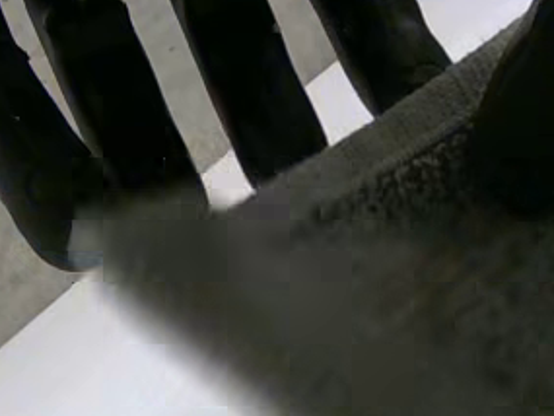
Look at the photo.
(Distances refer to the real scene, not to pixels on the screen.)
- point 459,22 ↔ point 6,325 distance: 38 centimetres
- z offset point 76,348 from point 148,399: 11 centimetres
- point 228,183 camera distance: 54 centimetres
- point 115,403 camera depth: 34 centimetres
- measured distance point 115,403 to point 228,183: 23 centimetres
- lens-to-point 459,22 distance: 53 centimetres
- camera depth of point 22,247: 54 centimetres
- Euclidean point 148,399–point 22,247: 26 centimetres
